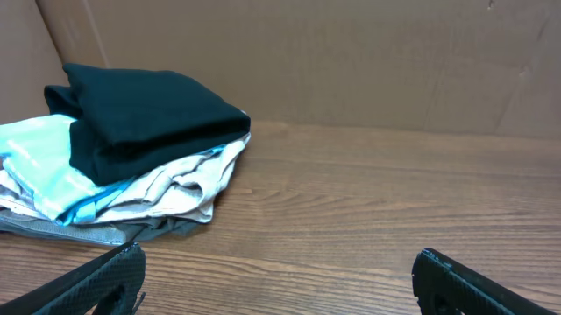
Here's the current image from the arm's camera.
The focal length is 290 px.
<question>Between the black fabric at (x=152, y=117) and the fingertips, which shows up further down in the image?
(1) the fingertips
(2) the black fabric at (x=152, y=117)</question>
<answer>(1)</answer>
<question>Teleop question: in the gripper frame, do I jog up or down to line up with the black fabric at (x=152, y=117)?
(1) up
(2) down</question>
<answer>(2)</answer>
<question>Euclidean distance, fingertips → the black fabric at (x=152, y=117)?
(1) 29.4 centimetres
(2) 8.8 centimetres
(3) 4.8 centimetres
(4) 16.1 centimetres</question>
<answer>(1)</answer>
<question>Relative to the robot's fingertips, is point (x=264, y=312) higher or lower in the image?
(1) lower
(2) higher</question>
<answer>(1)</answer>
